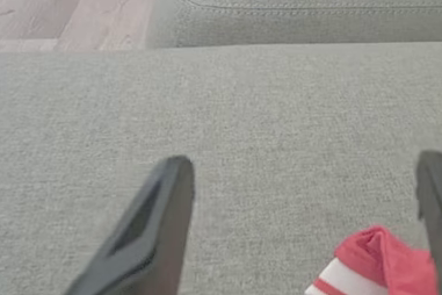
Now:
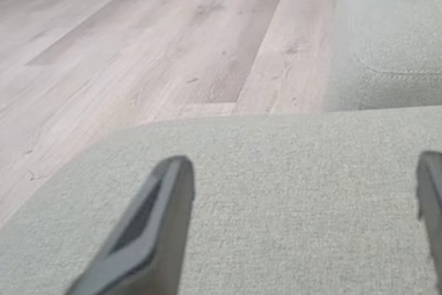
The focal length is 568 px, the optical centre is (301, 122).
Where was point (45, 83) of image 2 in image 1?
out of view
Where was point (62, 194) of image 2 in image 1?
out of view
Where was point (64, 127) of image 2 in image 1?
out of view
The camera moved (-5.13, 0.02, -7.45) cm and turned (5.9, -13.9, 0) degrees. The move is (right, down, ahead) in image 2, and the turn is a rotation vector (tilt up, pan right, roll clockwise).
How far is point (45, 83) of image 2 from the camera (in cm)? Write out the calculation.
Match in image 1: out of view, so can't triangulate
Depth by eye ≈ 158.0 cm
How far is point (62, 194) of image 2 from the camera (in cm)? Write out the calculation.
Match in image 1: out of view, so can't triangulate
Depth by eye ≈ 42.3 cm
